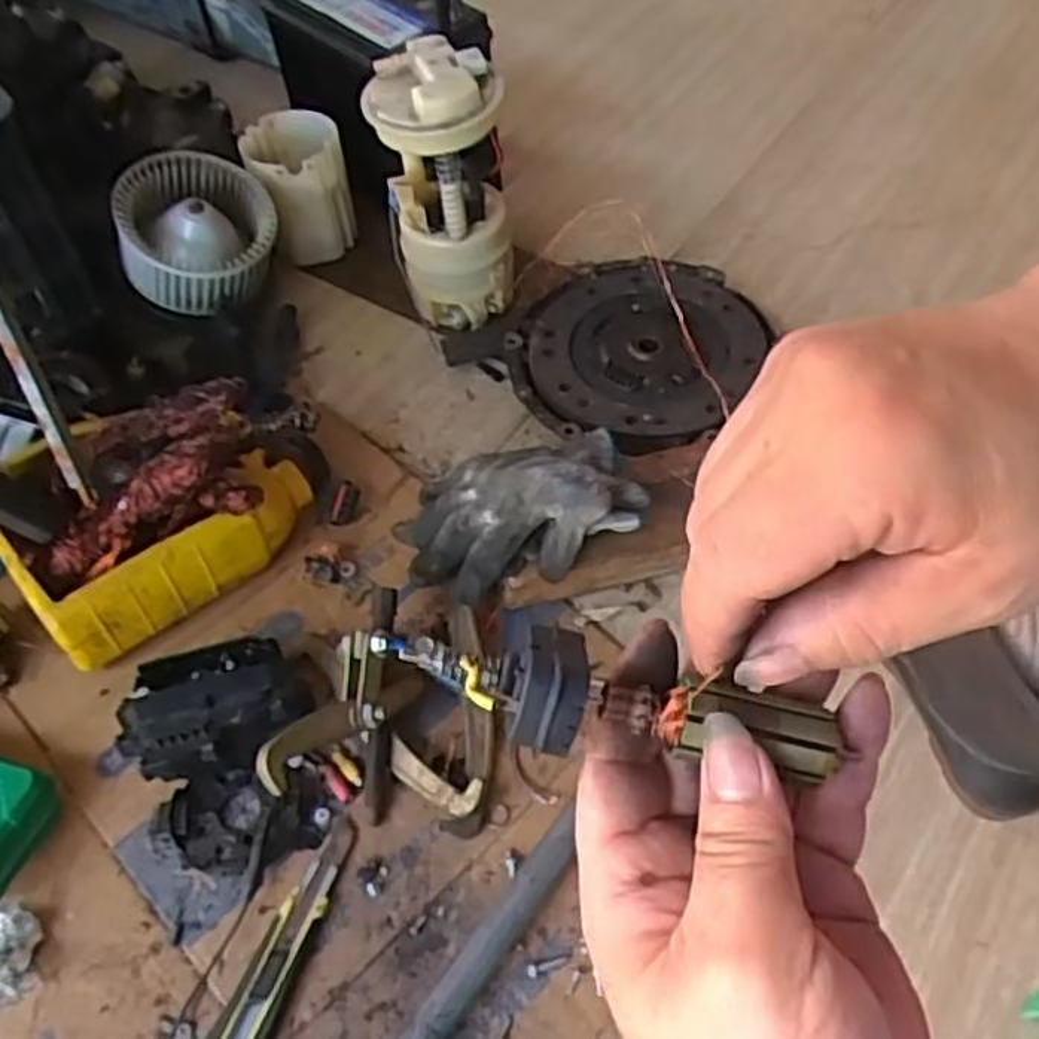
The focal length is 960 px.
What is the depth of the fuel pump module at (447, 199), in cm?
89.9
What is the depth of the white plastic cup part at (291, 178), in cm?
102.8
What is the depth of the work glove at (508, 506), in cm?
75.2
